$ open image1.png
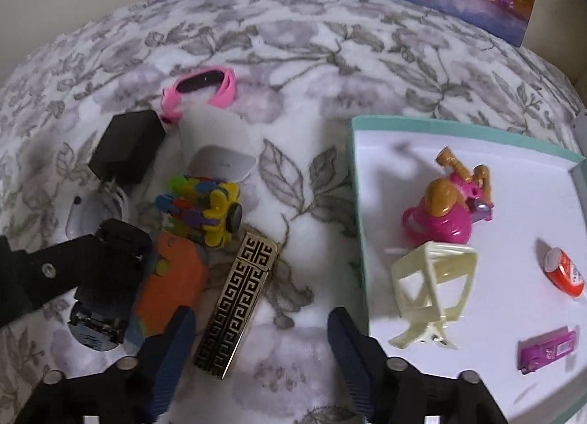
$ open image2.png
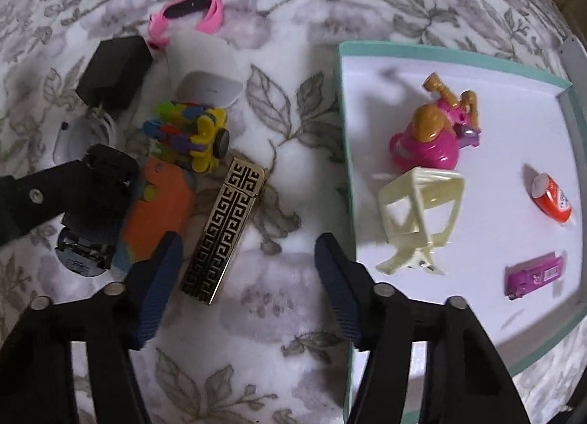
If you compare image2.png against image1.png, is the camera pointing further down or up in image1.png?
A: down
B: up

B

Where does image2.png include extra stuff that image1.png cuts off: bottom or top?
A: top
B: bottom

B

